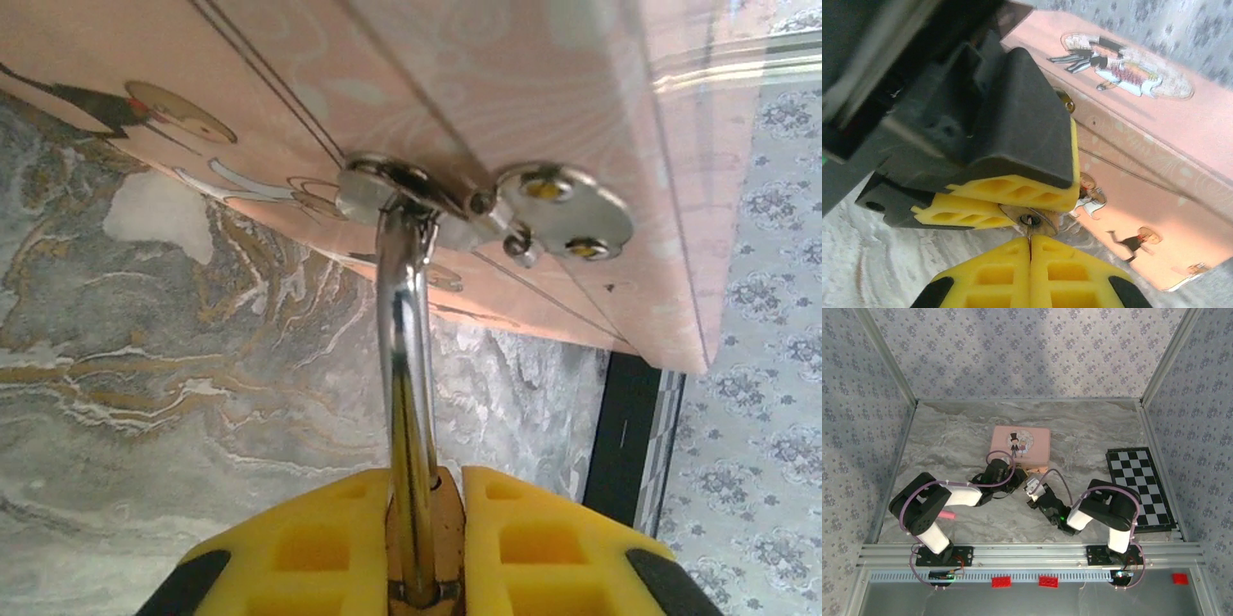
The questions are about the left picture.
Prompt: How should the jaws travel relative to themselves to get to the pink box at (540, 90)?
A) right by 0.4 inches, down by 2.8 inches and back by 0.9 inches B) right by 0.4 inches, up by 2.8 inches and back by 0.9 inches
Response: B

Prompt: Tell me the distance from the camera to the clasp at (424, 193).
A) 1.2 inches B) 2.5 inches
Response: B

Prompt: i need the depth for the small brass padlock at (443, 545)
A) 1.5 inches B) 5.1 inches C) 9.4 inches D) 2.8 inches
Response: D

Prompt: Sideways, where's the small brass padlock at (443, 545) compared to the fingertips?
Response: right by 0.1 inches

